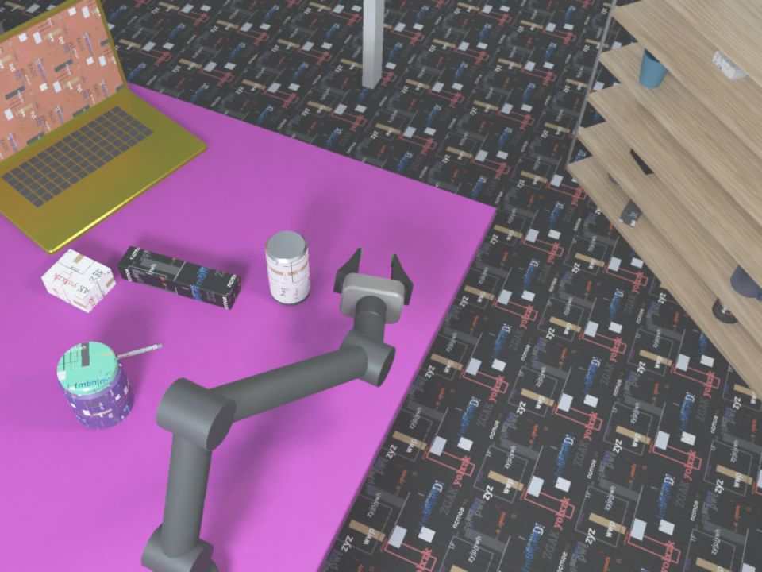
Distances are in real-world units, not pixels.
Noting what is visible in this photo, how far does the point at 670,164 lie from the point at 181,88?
1483 millimetres

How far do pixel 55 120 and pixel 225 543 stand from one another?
0.891m

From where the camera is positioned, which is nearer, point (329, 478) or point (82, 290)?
point (329, 478)

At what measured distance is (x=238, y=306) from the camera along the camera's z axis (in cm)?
136.5

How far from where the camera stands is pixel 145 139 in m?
1.577

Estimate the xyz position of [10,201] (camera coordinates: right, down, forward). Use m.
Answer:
(-0.657, -0.150, 1.473)

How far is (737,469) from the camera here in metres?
1.876

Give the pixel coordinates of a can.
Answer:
(288, 268)

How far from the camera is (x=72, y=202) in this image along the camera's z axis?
1476 mm

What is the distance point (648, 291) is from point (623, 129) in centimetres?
42.6

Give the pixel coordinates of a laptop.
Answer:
[76, 128]

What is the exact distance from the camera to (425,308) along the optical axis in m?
1.374

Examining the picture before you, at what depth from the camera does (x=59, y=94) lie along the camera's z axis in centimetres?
154.4

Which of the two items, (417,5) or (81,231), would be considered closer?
(81,231)

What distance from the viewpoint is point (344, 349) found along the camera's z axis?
105.8 centimetres

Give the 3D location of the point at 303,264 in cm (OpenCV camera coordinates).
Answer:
(-12.1, -3.4, 129.7)

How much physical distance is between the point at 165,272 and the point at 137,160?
302mm

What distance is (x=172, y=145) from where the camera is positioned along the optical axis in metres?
1.569

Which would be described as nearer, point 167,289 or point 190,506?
point 190,506
